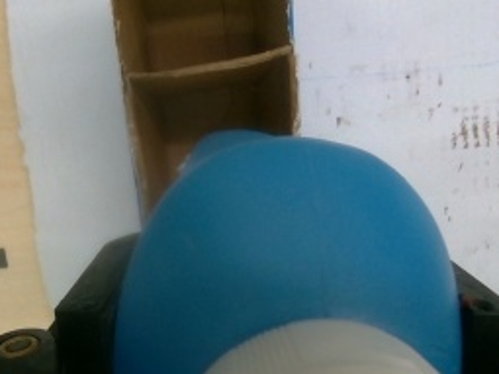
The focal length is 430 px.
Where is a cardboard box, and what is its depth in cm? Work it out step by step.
Location: (204, 71)
Opposite edges: (125, 108), (296, 88)
Apparent size = √((296 - 125)² + (108 - 88)²) = 172 px
Real size ≈ 10.0 cm
Distance from the camera = focal length × real size / apparent size = 430 × 10.0 / 172 = 25.0 cm
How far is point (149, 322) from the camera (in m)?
0.074
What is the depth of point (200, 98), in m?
0.396
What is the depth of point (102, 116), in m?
0.410
